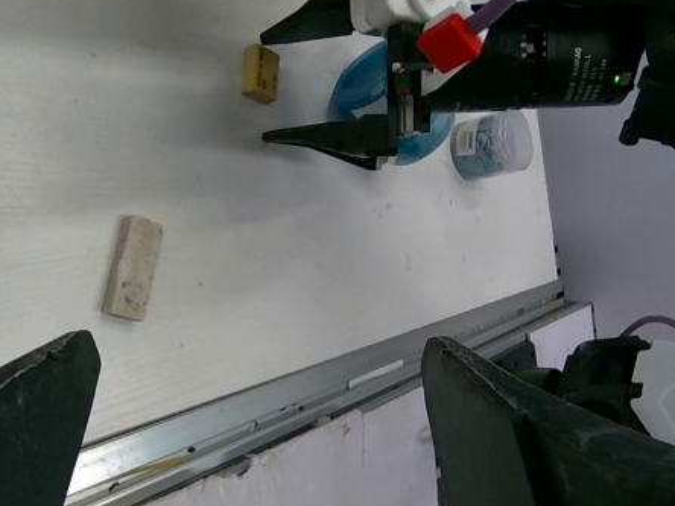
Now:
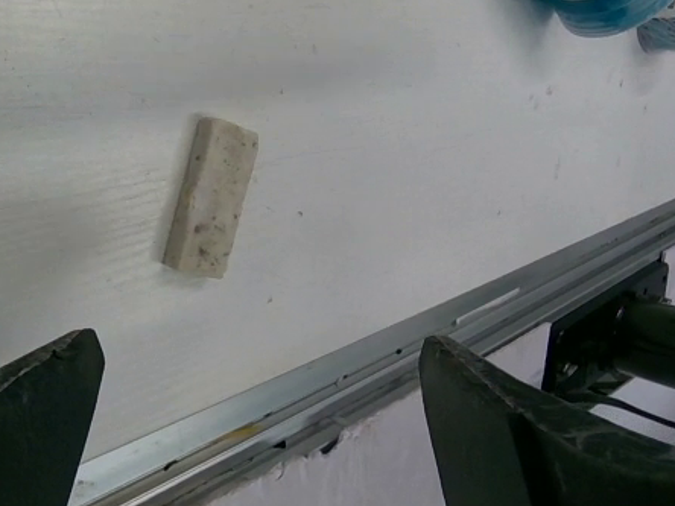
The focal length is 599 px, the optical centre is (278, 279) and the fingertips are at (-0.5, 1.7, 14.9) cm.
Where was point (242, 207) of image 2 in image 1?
[154, 272]
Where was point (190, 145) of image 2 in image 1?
[118, 233]
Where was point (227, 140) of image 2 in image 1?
[141, 228]
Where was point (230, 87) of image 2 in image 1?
[143, 198]
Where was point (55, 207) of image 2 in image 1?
[28, 268]
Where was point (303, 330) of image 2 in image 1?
[211, 373]
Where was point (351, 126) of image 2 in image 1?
[232, 226]
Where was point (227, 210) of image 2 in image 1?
[144, 273]
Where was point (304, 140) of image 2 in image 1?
[198, 233]
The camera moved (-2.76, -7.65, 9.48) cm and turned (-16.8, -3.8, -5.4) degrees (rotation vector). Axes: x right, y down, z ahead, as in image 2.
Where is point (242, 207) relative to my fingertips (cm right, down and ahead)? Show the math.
In image 1: (154, 272)
Lens distortion: small
Without the rotation = (154, 272) rotated by (16.8, 3.8, 5.4) degrees = (200, 81)
Shift in y = 81 − 207 = -126 px
Pixels from centre = 81 − 279 = -198 px
Depth = (focal length × move down − pixels from centre × move ahead) / shift = (599 × (-7.65) − (-198) × 9.48) / (-126) = (-4582.35 − (-1877.04)) / (-126) = -2705.31 / (-126) = 21.5 cm
Right of the camera = (x − centre x) × depth / focal length = (242 − 278) × 21.5 / 599 = -1.3 cm
Down from the camera = (y − centre y) × depth / focal length = (207 − 279) × 21.5 / 599 = -2.6 cm
From the fingertips = (right, down, depth) − fingertips = (-1.3, -2.6, 21.5) − (-0.5, 1.7, 14.9) = (-0.8, -4.3, 6.6) cm
Between the fingers? no
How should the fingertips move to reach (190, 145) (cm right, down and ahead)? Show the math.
In image 1: (118, 233)
Lens distortion: small
Without the rotation = (118, 233) rotated by (16.8, 3.8, 5.4) degrees = (164, 35)
Shift in y = 35 − 145 = -110 px
Pixels from centre = 35 − 279 = -244 px
Depth = (focal length × move down − pixels from centre × move ahead) / shift = (599 × (-7.65) − (-244) × 9.48) / (-110) = (-4582.35 − (-2313.12)) / (-110) = -2269.23 / (-110) = 20.6 cm
Right of the camera = (x − centre x) × depth / focal length = (190 − 278) × 20.6 / 599 = -3.0 cm
Down from the camera = (y − centre y) × depth / focal length = (145 − 279) × 20.6 / 599 = -4.6 cm
From the fingertips = (right, down, depth) − fingertips = (-3.0, -4.6, 20.6) − (-0.5, 1.7, 14.9) = (-2.5, -6.3, 5.7) cm
Between the fingers? no
